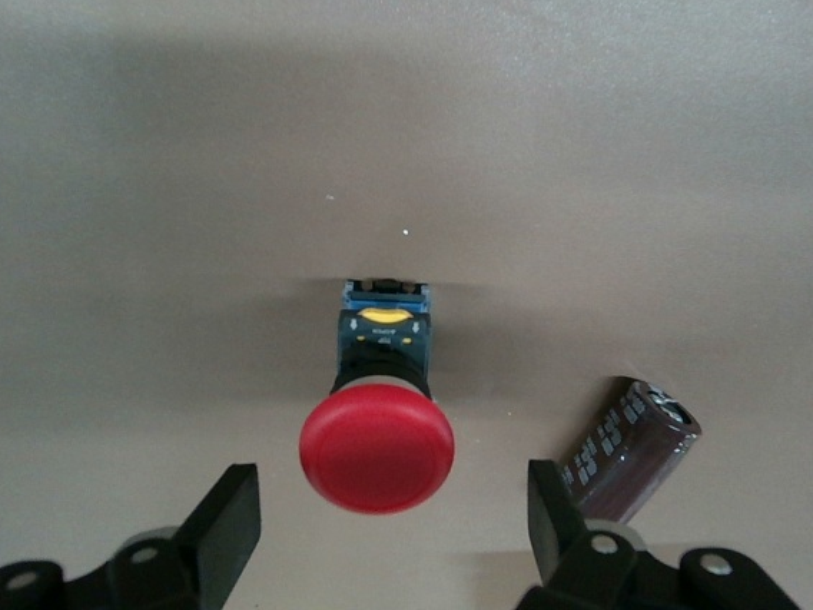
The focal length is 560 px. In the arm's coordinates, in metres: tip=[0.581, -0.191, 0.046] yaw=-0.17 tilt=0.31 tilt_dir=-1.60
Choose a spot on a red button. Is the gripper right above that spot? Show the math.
Red button: at (377, 446)
Spot straight below the gripper: (396, 374)
Error right in the picture ~ -0.003 m
Error up in the picture ~ 0.029 m, ignoring height (the point only appears below the landing spot because of the viewpoint)
Picture right, in the arm's axes = (cos(yaw), sin(yaw)) = (cos(-0.17), sin(-0.17)) = (0.986, -0.169)
Picture up, in the arm's axes = (-sin(yaw), cos(yaw)) = (0.169, 0.986)
Move = error right * picture right + error up * picture up = -0.003 * (0.986, -0.169) + 0.029 * (0.169, 0.986) = (0.002, 0.029) m
Goal = tip + move = (0.581, -0.191) + (0.002, 0.029) = (0.583, -0.162) m
Distance to move = sqrt(0.002**2 + 0.029**2) = 0.029 m
Lined up (within 0.02 m)? 0.029 >= 0.02, so no
